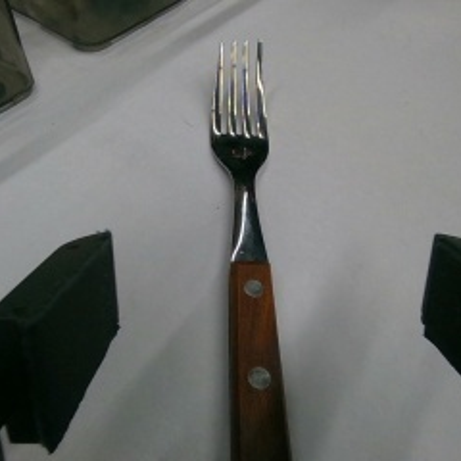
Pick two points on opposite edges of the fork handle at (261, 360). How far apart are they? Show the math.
Physical span ≈ 1.3 cm
Opposite edges: (231, 361), (279, 360)
Span in the image = √((279 − 231)² + (361 − 360)²) = 48 px
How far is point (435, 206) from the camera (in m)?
0.17
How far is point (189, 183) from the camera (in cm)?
16.2
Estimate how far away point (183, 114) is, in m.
0.18
